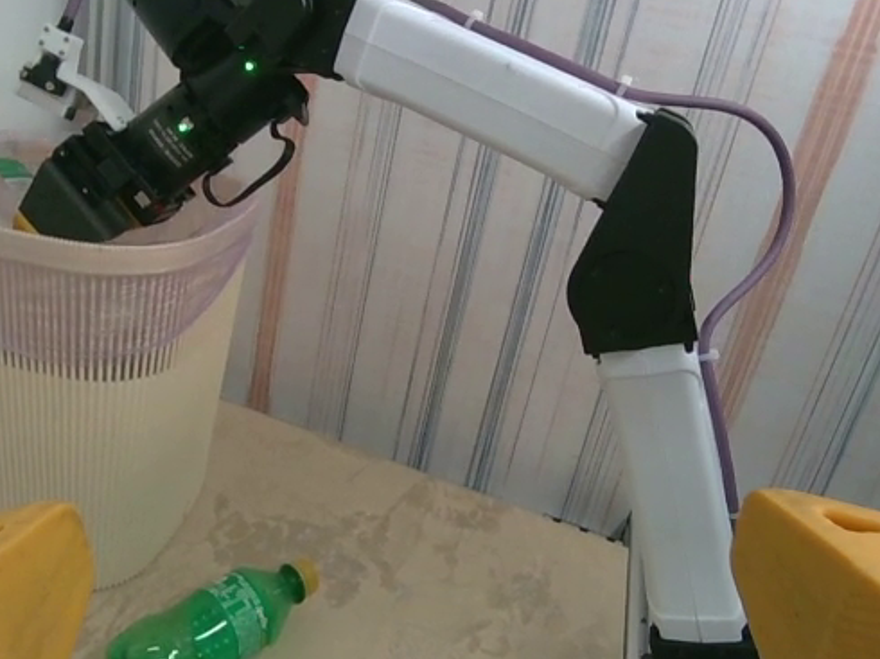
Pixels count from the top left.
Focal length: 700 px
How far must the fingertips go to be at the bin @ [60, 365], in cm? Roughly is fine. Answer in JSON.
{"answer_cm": 43}

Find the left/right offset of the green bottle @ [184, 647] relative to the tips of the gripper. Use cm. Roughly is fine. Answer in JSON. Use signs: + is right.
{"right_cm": -14}

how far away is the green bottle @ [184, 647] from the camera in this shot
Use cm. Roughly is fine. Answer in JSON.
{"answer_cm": 46}

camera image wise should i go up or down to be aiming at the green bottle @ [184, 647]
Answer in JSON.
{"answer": "down"}

